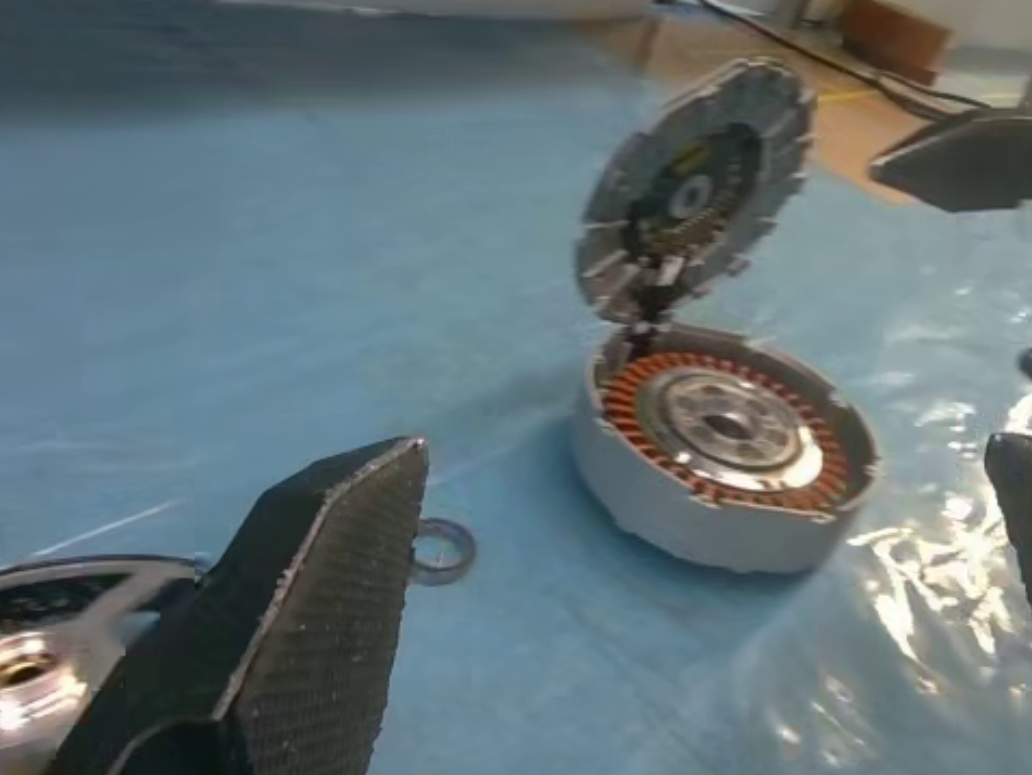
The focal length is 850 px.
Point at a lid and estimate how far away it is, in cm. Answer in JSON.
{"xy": [693, 189], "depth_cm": 25.5}
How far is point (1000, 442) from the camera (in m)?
0.10
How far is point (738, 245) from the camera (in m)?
0.29
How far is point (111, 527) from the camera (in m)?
0.21
